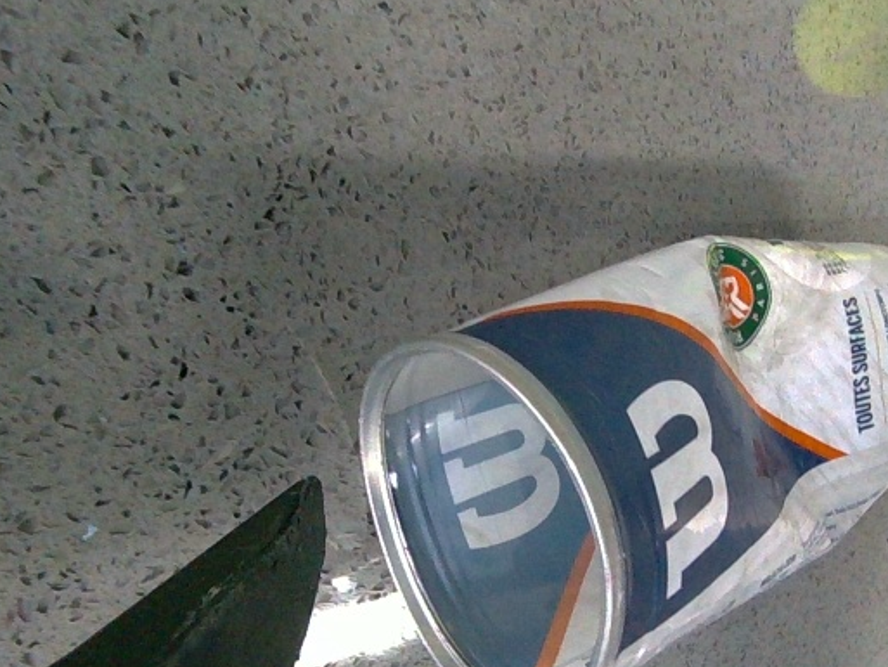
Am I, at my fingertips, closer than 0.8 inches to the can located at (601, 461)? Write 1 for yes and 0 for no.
1
